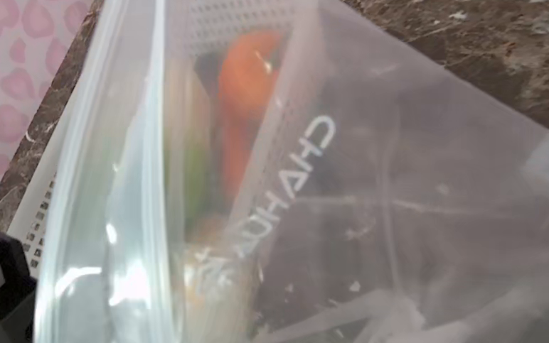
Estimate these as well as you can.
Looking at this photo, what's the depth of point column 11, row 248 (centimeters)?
Approx. 15.9 centimeters.
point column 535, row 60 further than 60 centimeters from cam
No.
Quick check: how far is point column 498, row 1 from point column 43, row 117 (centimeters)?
Approx. 62.3 centimeters.
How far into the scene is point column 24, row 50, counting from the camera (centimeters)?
Approx. 75.2 centimeters.
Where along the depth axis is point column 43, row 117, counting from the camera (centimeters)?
Approx. 71.3 centimeters.
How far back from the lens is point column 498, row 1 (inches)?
Approx. 16.0 inches.
